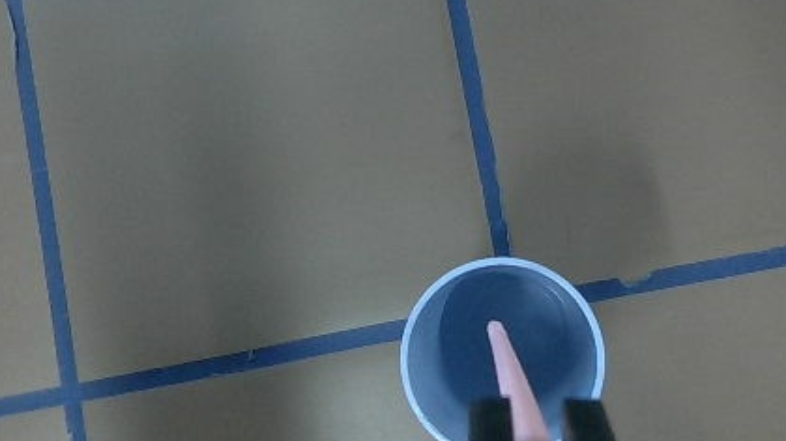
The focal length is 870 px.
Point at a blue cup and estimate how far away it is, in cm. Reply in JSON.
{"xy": [549, 318], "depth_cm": 40.5}
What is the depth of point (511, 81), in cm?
44.9
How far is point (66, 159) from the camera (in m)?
0.472
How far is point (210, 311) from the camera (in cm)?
45.7
